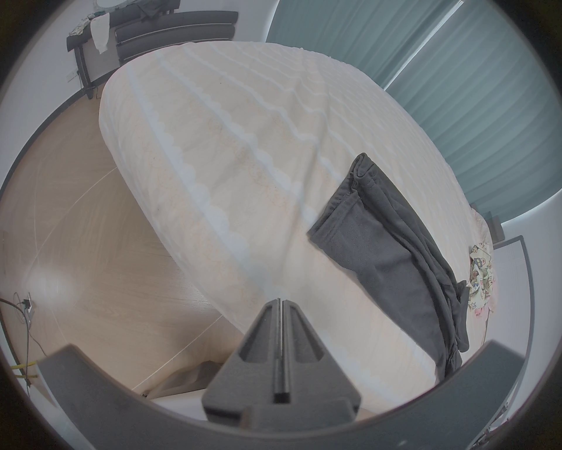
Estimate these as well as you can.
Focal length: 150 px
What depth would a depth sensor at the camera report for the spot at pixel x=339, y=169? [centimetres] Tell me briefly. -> Estimated at 19.2cm.
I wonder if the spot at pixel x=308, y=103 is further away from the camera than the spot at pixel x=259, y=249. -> yes
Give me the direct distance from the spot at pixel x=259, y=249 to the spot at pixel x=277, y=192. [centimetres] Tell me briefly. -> Roughly 5.9cm in a straight line.
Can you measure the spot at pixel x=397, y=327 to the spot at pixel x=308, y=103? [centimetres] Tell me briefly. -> Just about 38.4cm.
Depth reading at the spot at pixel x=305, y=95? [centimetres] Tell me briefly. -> Roughly 24.3cm.
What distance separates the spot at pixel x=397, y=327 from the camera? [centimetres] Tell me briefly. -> Its depth is about 14.3cm.
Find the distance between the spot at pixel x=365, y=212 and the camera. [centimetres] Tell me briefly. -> Its depth is about 17.2cm.
